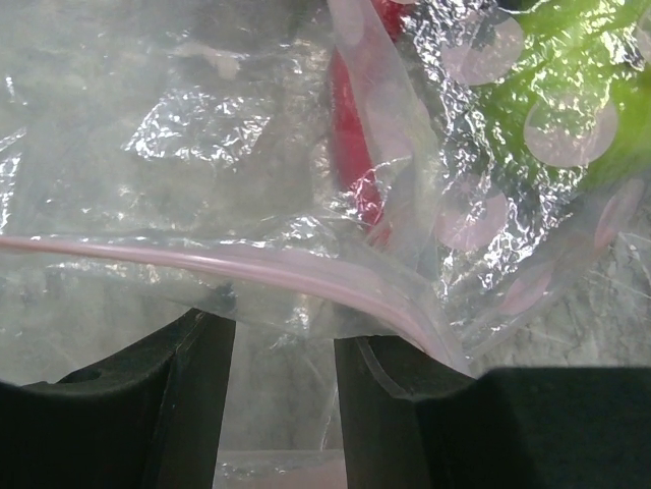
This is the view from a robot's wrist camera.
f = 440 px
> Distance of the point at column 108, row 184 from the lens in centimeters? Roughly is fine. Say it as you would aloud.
Nineteen centimetres
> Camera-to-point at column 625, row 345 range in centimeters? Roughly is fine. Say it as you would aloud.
Twenty-two centimetres
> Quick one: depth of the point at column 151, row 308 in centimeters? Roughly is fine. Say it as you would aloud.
Twenty centimetres
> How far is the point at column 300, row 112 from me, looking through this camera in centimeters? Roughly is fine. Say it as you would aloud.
Twenty centimetres
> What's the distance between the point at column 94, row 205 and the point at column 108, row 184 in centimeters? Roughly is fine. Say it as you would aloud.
One centimetre
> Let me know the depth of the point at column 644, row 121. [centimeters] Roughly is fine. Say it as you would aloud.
Fourteen centimetres
